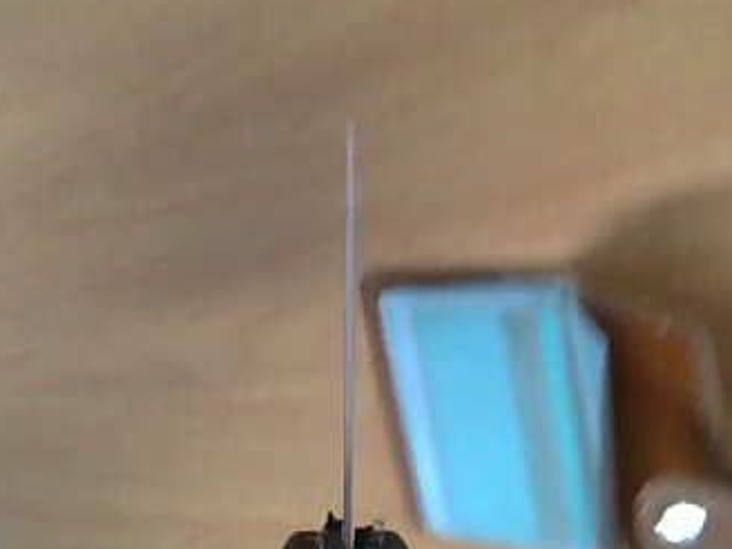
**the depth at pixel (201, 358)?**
Around 0.410 meters.

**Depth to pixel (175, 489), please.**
Around 0.459 meters.

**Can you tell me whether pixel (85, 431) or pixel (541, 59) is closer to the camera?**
Pixel (541, 59).

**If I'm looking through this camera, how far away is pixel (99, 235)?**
Around 0.435 meters.

